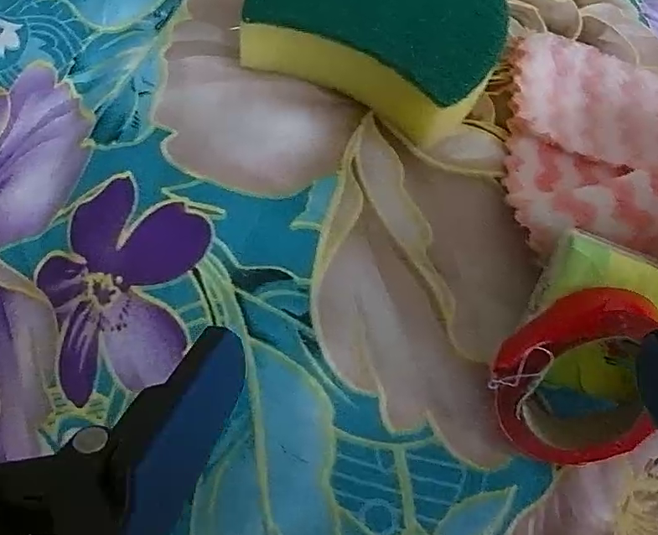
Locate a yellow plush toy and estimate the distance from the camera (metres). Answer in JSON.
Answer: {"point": null, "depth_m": null}
